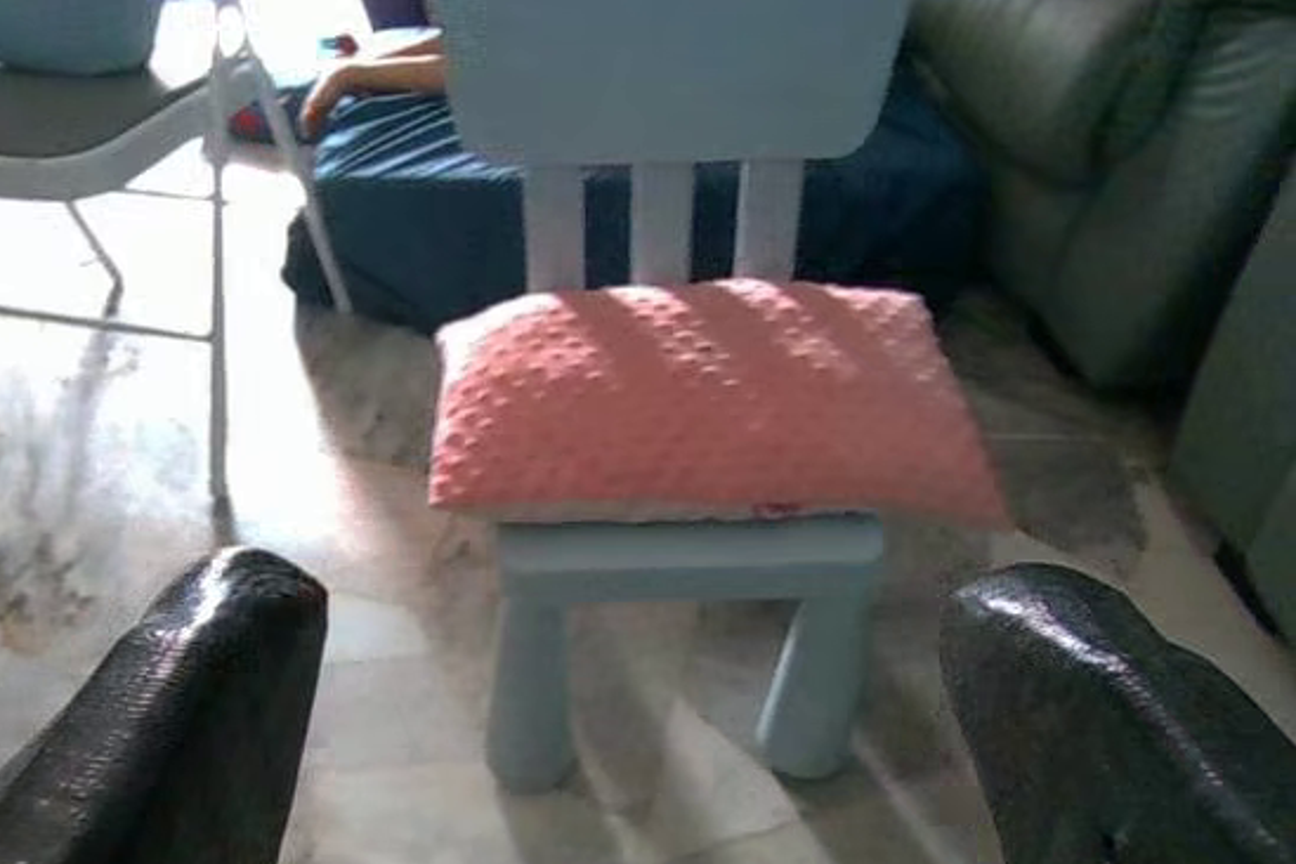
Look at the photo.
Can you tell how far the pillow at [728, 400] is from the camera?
677 mm
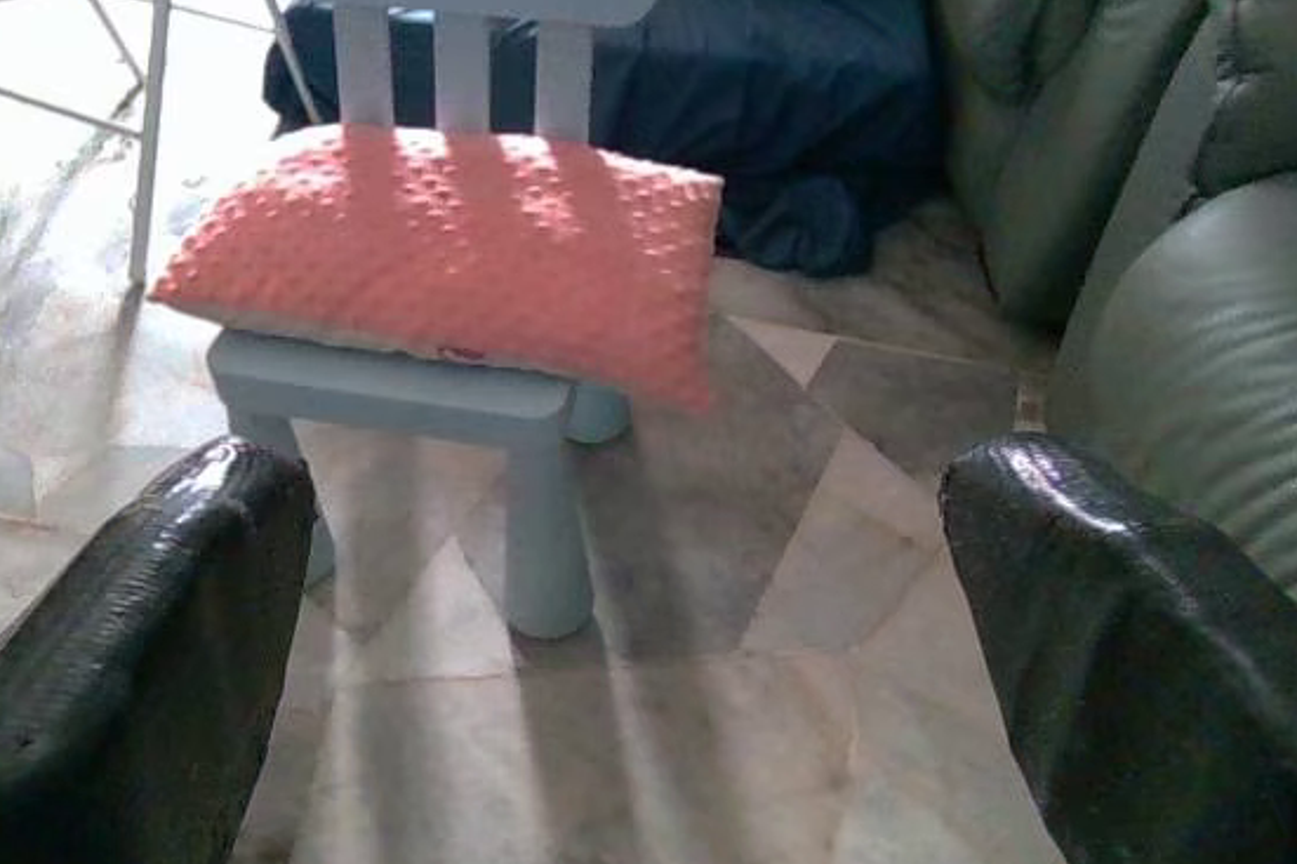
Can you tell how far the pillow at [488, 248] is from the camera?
696 mm
